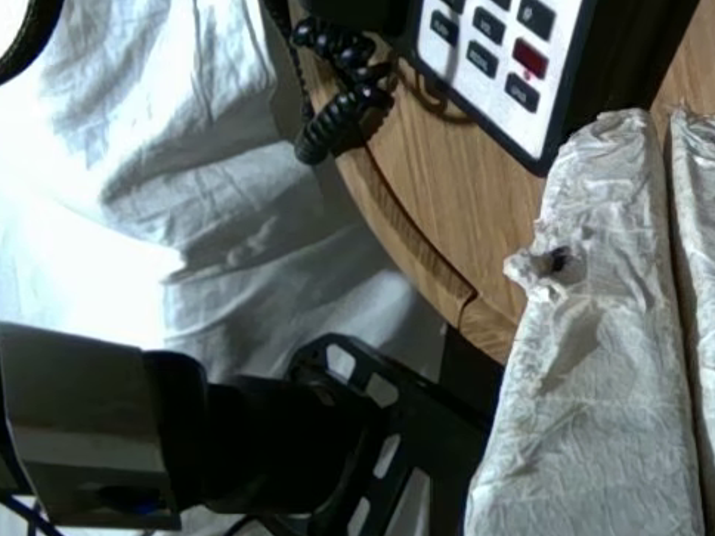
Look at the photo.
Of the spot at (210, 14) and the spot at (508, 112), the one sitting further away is the spot at (210, 14).
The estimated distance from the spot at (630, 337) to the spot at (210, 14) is 56.9 cm.
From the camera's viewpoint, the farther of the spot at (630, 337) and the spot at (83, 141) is the spot at (83, 141).
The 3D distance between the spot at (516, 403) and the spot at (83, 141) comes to 58.5 cm.
